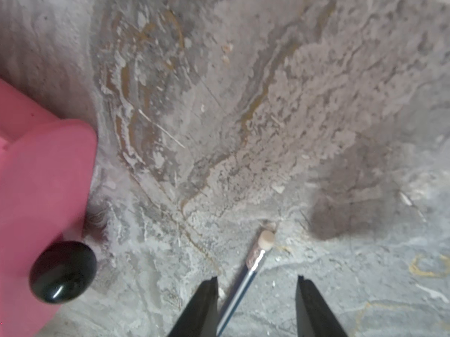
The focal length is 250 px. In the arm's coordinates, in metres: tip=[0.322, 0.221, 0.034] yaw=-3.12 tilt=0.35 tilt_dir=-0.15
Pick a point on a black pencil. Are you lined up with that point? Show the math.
Black pencil: pixel (253, 266)
Where the gripper would land: (278, 246)
Error right in the picture ≈ -0.012 m
Error up in the picture ≈ -0.016 m
Picture right, in the arm's axes = (cos(yaw), sin(yaw)) = (cos(-3.12), sin(-3.12)) = (-1.000, -0.022)
Picture up, in the arm's axes = (-sin(yaw), cos(yaw)) = (0.022, -1.000)
Move = error right · picture right + error up · picture up = -0.012 · (-1.000, -0.022) + (-0.016) · (0.022, -1.000) = (0.012, 0.016) m
Target = tip + move = (0.322, 0.221) + (0.012, 0.016) = (0.334, 0.237) m
Length of the move = √(0.012² + 0.016²) = 0.02000 m
Lined up (within 0.02 m)? 0.02000 ≥ 0.02, so no
